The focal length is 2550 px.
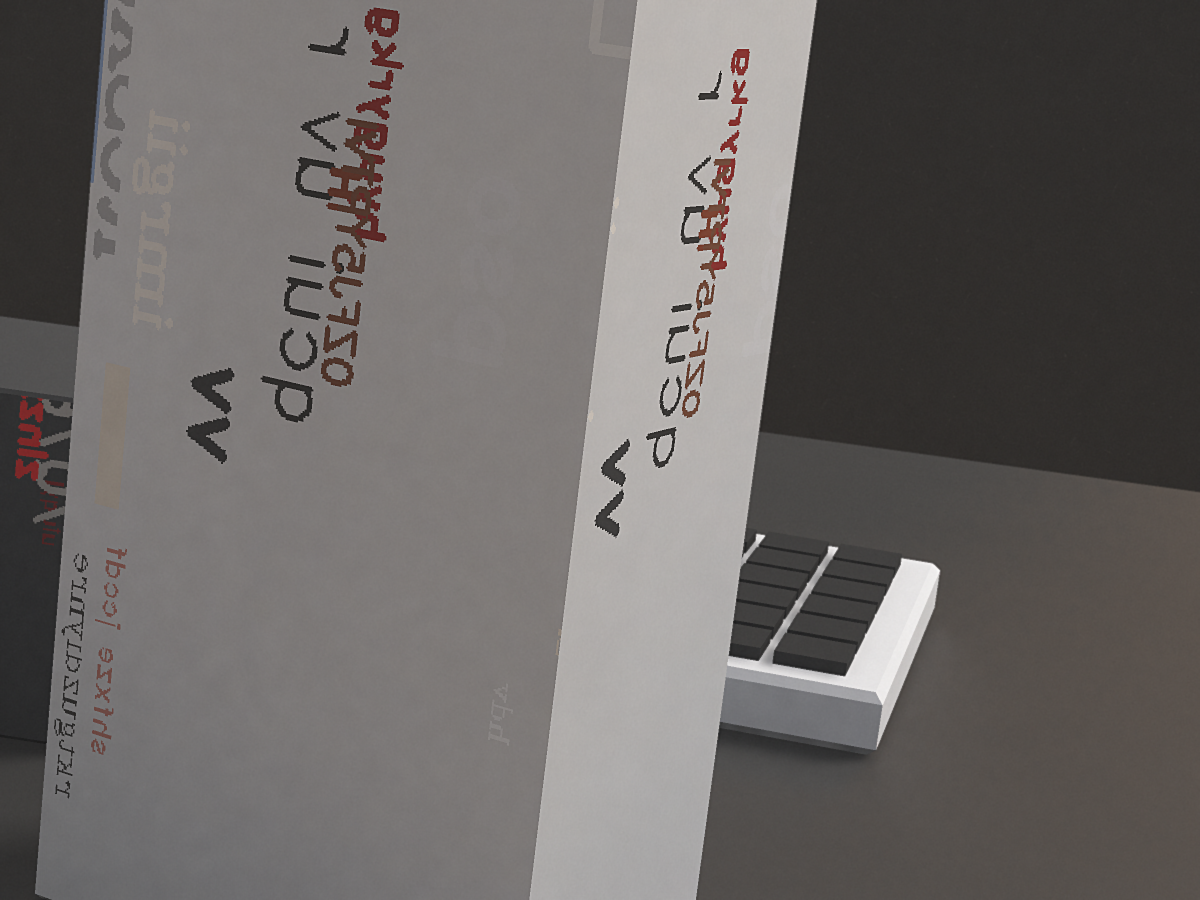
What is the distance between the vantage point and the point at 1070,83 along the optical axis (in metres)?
1.097

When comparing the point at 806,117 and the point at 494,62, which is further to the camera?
the point at 806,117

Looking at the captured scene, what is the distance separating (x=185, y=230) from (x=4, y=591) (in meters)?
0.125

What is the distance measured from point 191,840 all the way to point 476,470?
0.081 metres

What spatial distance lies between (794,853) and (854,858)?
0.011 meters

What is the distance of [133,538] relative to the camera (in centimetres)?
39.6

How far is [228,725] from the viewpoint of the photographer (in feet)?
1.283

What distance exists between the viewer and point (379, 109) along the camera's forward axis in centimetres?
36.4

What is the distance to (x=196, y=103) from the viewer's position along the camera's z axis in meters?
0.380

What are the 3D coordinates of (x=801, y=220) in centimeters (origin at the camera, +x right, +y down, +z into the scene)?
(8.9, -10.1, 112.1)

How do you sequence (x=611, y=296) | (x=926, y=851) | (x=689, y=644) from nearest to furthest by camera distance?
(x=611, y=296), (x=689, y=644), (x=926, y=851)

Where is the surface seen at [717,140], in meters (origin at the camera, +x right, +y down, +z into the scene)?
(0.017, -0.045, 0.372)

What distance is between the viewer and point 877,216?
3.664 feet

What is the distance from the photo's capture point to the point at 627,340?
0.359 meters

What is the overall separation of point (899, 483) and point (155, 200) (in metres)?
0.471

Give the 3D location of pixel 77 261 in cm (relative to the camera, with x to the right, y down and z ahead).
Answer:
(-23.8, -8.6, 116.0)

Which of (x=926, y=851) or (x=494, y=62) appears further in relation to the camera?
(x=926, y=851)

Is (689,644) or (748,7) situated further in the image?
(689,644)

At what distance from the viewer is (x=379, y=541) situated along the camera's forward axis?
0.373 metres

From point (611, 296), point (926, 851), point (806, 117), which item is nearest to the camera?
point (611, 296)

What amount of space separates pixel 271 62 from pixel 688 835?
0.141 meters

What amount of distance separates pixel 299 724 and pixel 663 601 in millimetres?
58

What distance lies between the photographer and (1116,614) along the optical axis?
0.688m
